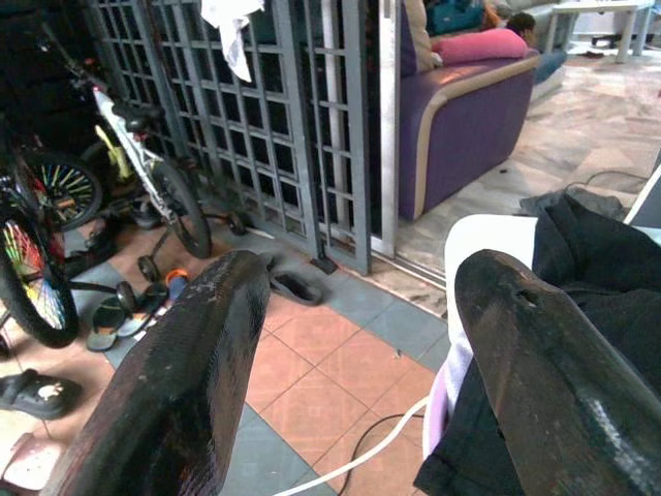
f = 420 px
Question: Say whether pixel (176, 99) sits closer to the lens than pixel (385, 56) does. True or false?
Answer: False

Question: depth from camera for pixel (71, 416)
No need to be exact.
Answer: 1008 mm or so.

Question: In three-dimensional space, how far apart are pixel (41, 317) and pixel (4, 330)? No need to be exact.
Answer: Close to 268 mm.

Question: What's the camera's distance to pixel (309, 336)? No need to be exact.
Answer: About 1143 mm from the camera.

